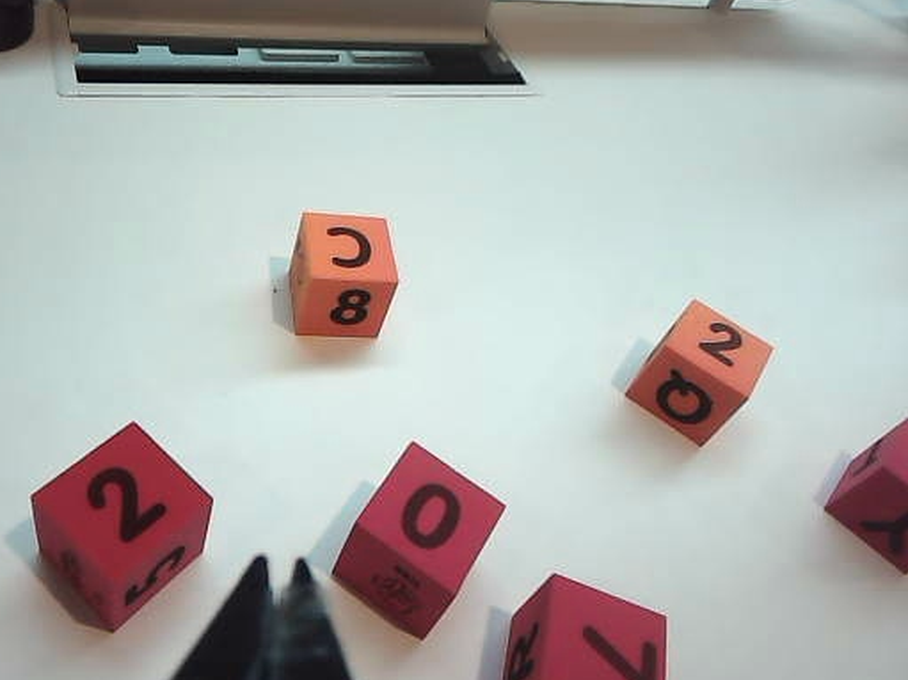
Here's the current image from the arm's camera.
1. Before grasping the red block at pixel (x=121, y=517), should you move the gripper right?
no
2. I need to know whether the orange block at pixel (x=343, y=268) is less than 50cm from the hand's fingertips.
yes
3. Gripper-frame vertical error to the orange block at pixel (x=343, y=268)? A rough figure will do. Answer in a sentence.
In the gripper's own frame, the vertical correction needed to align with the orange block at pixel (x=343, y=268) is 13cm down.
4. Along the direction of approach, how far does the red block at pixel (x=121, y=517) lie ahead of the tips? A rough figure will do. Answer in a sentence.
In the gripper's forward direction, the gap from the tips to the red block at pixel (x=121, y=517) measures 17cm.
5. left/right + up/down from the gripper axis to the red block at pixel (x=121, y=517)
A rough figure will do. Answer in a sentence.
In gripper coordinates, pointing the fingers straight at the red block at pixel (x=121, y=517) calls for a shift of 8cm left and 16cm down.
